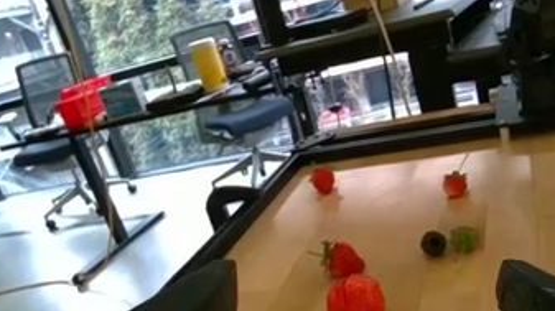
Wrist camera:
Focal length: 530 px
Query: Which side of the dark berry near (433, 242) is the midpoint between the big strawberry near (341, 260) and the dark berry near (433, 242), left or right?
Result: Left.
Query: Tap the big strawberry near (341, 260) on its side nearest the dark berry near (433, 242). Does it scoot left or right as the camera sees it?
Result: Left.
